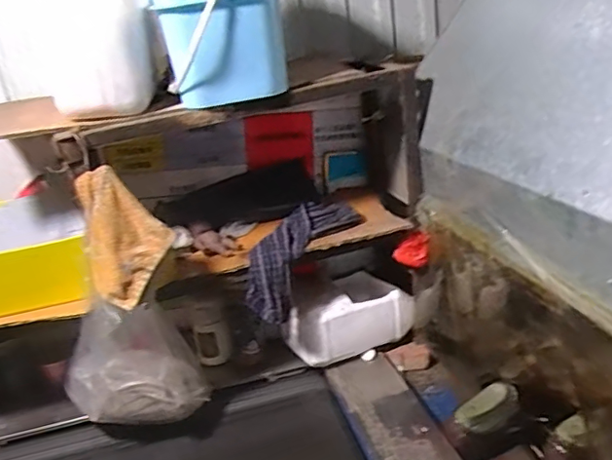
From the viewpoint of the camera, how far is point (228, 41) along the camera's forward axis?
853 mm

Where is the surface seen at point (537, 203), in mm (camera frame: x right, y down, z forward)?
(300, -35, 714)

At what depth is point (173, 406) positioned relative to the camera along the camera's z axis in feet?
3.064

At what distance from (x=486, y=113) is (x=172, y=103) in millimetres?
499

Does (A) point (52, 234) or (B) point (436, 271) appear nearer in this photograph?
(A) point (52, 234)

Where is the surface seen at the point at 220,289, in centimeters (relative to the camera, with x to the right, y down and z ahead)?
(-18.9, 13.2, 121.5)

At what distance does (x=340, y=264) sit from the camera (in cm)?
130.7

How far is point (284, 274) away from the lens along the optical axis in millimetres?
1001

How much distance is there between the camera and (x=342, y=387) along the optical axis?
108.4cm

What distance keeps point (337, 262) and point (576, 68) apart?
28.82 inches

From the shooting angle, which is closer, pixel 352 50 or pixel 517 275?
pixel 517 275

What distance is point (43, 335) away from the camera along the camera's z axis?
1.117 metres

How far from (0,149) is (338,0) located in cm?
74.0

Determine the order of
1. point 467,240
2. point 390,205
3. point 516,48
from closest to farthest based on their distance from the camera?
point 516,48 < point 467,240 < point 390,205

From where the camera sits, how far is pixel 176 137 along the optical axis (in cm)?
109.8

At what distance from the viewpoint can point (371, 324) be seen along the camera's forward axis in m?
1.149

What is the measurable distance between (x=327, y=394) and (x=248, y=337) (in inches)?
8.41

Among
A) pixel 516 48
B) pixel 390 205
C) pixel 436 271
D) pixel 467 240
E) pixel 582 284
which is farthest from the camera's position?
pixel 390 205

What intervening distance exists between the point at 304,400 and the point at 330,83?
59.2 cm

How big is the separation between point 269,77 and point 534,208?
48.9cm

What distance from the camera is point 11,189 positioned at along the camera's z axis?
3.525 feet

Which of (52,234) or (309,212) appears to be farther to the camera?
(309,212)

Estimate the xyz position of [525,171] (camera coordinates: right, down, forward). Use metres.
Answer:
(0.300, -0.080, 0.751)
